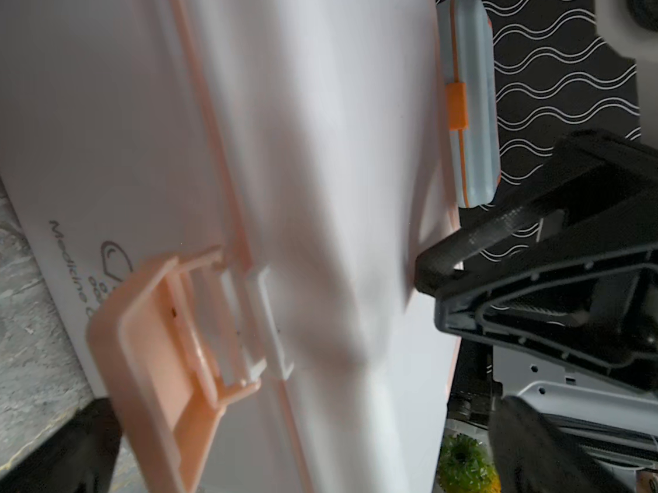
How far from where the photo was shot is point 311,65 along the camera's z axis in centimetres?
8.3

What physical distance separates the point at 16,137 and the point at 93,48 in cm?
6.3

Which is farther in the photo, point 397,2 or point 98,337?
point 397,2

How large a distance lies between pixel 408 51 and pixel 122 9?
92 mm

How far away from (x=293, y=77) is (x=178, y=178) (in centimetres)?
4.3

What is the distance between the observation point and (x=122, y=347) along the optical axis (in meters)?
0.07

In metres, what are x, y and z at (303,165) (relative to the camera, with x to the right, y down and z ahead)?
(-0.006, -0.018, 0.090)

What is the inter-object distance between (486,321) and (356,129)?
80 millimetres

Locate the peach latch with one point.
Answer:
[159, 371]

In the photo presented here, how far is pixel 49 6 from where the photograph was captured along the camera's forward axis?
9.9 cm

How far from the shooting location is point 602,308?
0.14m

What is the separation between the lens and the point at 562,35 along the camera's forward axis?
22.10 inches

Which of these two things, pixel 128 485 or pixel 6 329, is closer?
pixel 6 329

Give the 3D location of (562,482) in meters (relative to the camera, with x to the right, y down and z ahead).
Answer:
(0.045, 0.042, 0.084)

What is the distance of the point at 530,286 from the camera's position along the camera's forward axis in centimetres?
12.8

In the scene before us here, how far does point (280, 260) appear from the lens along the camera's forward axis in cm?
10.3

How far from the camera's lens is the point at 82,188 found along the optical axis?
12.6cm
